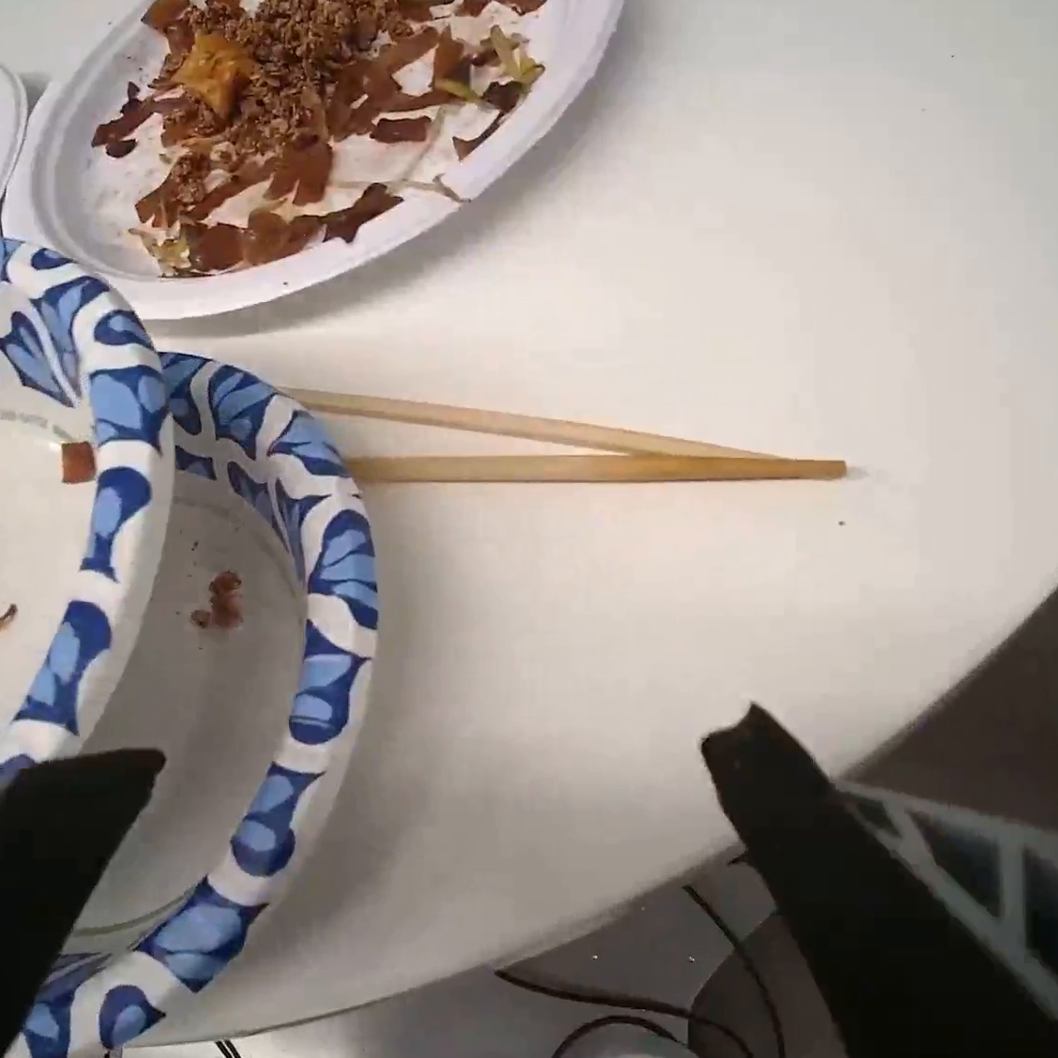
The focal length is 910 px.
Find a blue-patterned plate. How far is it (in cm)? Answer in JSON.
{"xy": [251, 707], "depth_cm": 23.4}
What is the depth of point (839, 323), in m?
0.231
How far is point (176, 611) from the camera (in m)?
0.255
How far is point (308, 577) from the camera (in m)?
0.195
